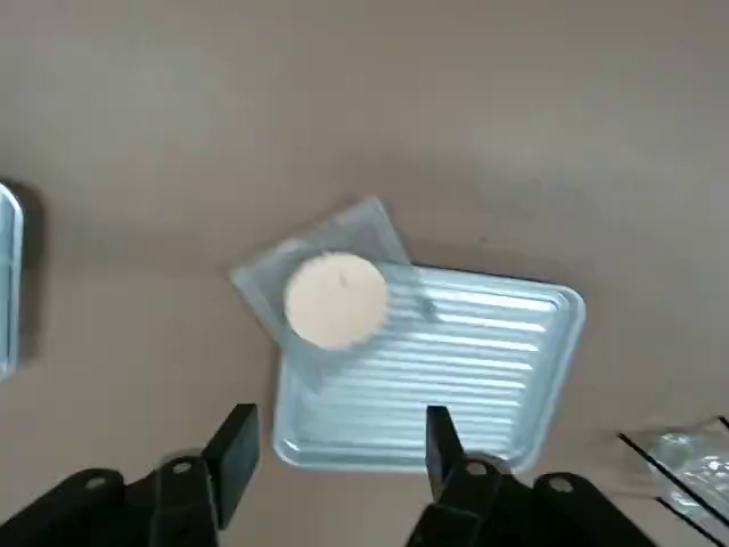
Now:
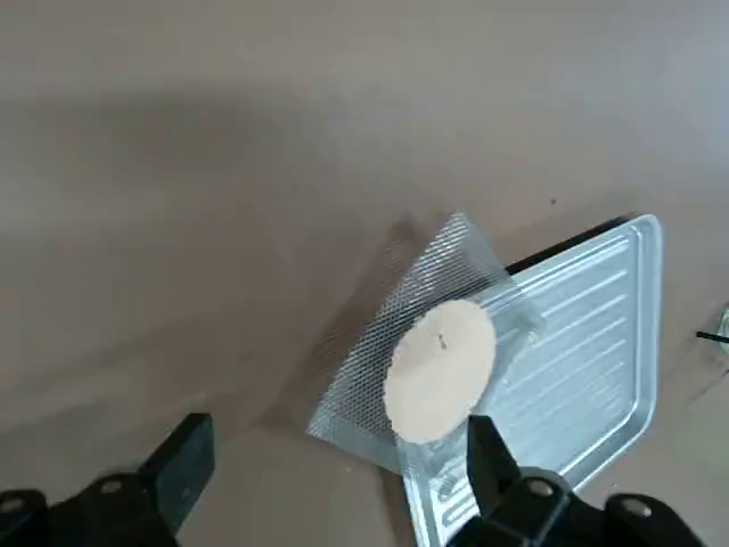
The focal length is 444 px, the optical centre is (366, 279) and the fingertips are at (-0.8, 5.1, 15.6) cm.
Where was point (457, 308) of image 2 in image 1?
[361, 264]
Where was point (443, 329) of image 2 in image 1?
[347, 274]
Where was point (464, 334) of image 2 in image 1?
[361, 286]
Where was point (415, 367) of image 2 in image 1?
[316, 285]
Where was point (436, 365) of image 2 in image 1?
[333, 294]
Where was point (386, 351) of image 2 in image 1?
[298, 261]
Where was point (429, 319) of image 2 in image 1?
[336, 259]
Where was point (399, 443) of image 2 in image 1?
[286, 327]
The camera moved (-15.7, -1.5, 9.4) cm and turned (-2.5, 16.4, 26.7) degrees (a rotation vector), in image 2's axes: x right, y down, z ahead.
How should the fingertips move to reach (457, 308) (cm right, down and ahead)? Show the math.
Match in image 1: (361, 264)
Lens distortion: small
Without the rotation = (361, 264) rotated by (2.5, -16.4, -26.7) degrees = (223, 278)
Shift in x = 223 - 457 = -234 px
Pixels from centre = 223 - 366 = -143 px
Depth = (focal length * move right - pixels from centre * move ahead) / shift = (444 * (-15.7) - (-143) * 9.4) / (-234) = (-6970.8 - (-1344.2)) / (-234) = -5626.6 / (-234) = 24.0 cm
Right of the camera = (x - centre x) * depth / focal length = (457 - 366) * 24.0 / 444 = 4.9 cm
Down from the camera = (y - centre y) * depth / focal length = (308 - 279) * 24.0 / 444 = 1.6 cm
Offset = (right, down, depth) - fingertips = (4.9, 1.6, 24.0) - (-0.8, 5.1, 15.6) = (5.7, -3.5, 8.4) cm
Is that point where the fingertips would close? no
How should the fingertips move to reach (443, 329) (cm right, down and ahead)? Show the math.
Match in image 1: (347, 274)
Lens distortion: small
Without the rotation = (347, 274) rotated by (2.5, -16.4, -26.7) degrees = (214, 294)
Shift in x = 214 - 443 = -229 px
Pixels from centre = 214 - 366 = -152 px
Depth = (focal length * move right - pixels from centre * move ahead) / shift = (444 * (-15.7) - (-152) * 9.4) / (-229) = (-6970.8 - (-1428.8)) / (-229) = -5542 / (-229) = 24.2 cm
Right of the camera = (x - centre x) * depth / focal length = (443 - 366) * 24.2 / 444 = 4.2 cm
Down from the camera = (y - centre y) * depth / focal length = (329 - 279) * 24.2 / 444 = 2.7 cm
Offset = (right, down, depth) - fingertips = (4.2, 2.7, 24.2) - (-0.8, 5.1, 15.6) = (5.0, -2.4, 8.6) cm
Is that point where the fingertips would close? no
